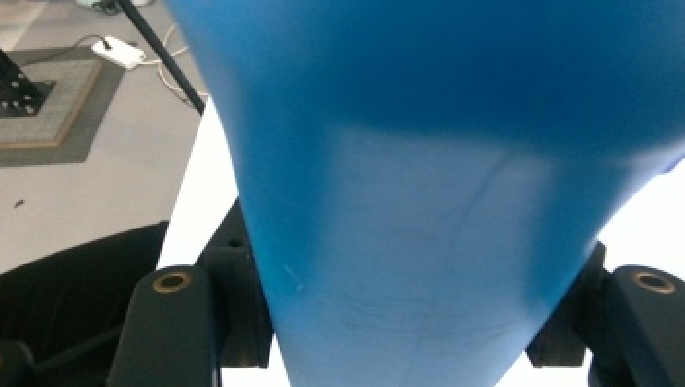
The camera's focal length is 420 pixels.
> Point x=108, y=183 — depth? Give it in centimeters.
116.9 cm
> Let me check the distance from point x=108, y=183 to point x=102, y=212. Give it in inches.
3.9 in
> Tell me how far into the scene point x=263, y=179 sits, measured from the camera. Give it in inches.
2.0 in
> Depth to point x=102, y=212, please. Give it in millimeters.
1110 mm
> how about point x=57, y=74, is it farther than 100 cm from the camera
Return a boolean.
True
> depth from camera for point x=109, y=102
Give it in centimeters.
137.9 cm
